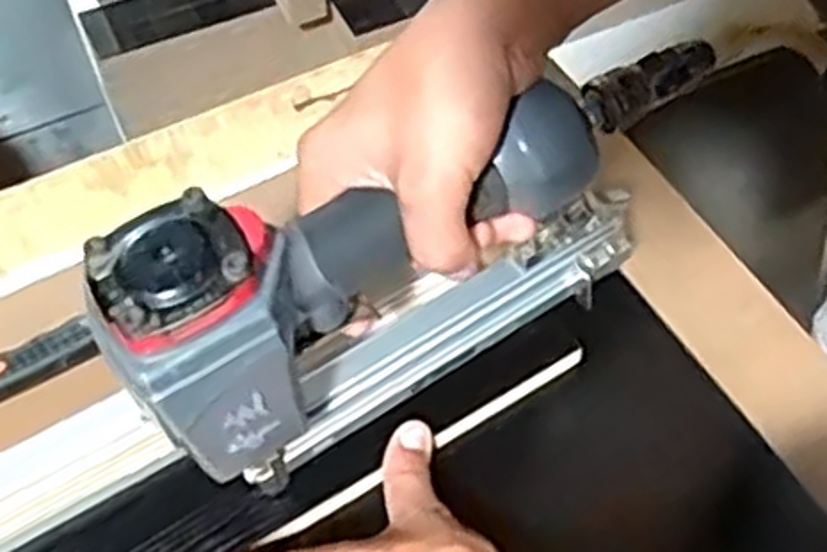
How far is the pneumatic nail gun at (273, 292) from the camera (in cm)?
43.2
